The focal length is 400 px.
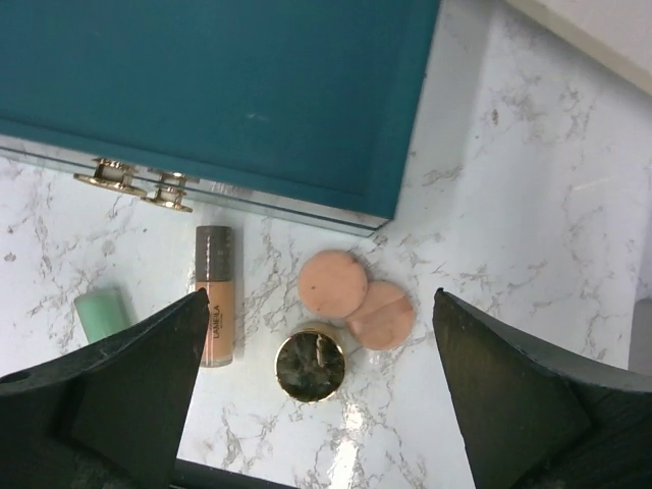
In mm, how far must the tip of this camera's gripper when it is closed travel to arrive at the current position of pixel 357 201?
64

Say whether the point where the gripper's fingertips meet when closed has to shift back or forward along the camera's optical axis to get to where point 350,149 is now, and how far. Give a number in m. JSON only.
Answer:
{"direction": "forward", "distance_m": 0.047}

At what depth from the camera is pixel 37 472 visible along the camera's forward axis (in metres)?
0.064

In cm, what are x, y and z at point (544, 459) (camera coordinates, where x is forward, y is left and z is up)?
(7.5, -4.2, -4.1)

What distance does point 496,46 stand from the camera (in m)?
0.357

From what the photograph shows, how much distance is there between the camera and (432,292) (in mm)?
349

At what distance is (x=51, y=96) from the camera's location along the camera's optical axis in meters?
0.202

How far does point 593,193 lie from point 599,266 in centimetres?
6.5

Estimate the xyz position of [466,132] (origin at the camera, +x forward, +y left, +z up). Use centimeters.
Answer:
(35.4, -12.7, 10.0)

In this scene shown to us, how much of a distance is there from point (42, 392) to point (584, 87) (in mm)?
434

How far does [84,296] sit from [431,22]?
33.0 centimetres

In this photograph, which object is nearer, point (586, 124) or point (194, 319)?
point (194, 319)

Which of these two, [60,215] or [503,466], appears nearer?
[503,466]

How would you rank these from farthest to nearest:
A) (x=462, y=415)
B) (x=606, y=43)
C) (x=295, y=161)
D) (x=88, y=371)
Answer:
(x=606, y=43), (x=295, y=161), (x=462, y=415), (x=88, y=371)

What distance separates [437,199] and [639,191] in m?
0.177

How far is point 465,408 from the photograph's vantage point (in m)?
0.117

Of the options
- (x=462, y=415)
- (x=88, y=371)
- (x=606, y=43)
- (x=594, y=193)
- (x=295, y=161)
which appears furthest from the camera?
(x=594, y=193)

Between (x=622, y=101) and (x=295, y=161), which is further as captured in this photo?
(x=622, y=101)

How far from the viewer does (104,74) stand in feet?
0.665

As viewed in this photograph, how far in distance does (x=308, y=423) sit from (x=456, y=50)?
1.177ft

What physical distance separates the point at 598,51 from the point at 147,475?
416mm

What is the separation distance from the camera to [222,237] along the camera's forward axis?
335 millimetres

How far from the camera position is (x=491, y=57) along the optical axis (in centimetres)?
35.6

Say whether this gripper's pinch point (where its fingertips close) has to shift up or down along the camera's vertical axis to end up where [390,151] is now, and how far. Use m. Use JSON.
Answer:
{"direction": "up", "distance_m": 0.067}

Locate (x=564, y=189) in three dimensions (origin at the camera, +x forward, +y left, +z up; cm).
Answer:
(34.9, -21.3, 4.9)

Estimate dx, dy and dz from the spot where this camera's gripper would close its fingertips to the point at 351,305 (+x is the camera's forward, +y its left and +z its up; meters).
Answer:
(0.183, -0.025, -0.029)

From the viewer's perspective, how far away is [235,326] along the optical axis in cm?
35.4
